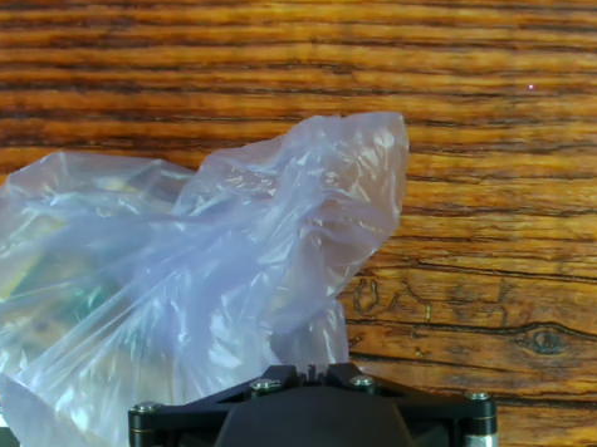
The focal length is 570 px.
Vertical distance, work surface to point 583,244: 0.000 m
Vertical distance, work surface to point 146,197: 0.049 m
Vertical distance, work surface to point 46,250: 0.093 m
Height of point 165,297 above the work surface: 0.125 m
